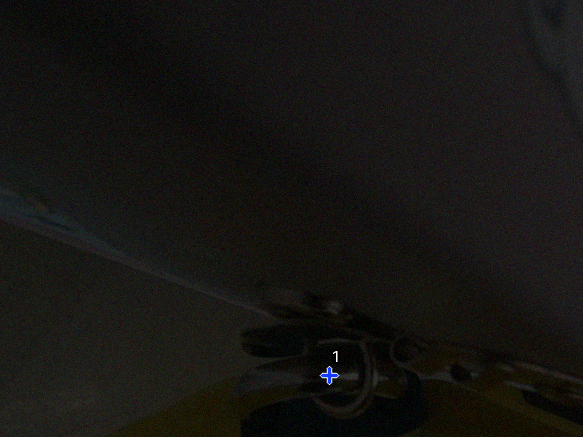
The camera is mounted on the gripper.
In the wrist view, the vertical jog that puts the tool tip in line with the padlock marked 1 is 2.0 cm up.
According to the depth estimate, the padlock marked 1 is 7.2 cm from the camera.
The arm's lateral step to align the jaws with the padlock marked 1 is 0.1 cm left.
